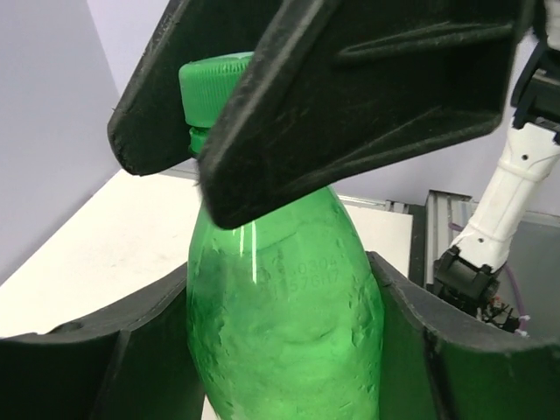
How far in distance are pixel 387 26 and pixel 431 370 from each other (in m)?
0.06

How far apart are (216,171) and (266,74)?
0.70 inches

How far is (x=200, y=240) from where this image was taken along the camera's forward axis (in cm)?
10.1

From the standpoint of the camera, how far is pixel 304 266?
0.09 meters

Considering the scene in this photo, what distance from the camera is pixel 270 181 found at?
6.7 cm

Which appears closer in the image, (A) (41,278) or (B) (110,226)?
(A) (41,278)

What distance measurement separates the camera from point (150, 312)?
0.09 metres

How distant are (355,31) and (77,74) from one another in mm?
868

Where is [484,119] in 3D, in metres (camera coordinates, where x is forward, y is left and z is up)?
(0.092, -0.052, 0.023)

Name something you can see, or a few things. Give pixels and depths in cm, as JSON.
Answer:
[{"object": "green bottle", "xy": [283, 306], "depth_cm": 9.4}]

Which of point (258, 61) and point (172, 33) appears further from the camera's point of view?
point (172, 33)

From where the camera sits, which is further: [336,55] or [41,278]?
[41,278]

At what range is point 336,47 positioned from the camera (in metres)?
0.07

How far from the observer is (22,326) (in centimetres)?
63.5

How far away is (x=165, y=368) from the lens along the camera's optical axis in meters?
0.09

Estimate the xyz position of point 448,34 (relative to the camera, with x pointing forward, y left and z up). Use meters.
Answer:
(0.078, -0.036, 0.037)

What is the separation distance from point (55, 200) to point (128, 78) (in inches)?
12.24

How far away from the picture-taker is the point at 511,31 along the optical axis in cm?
8.3
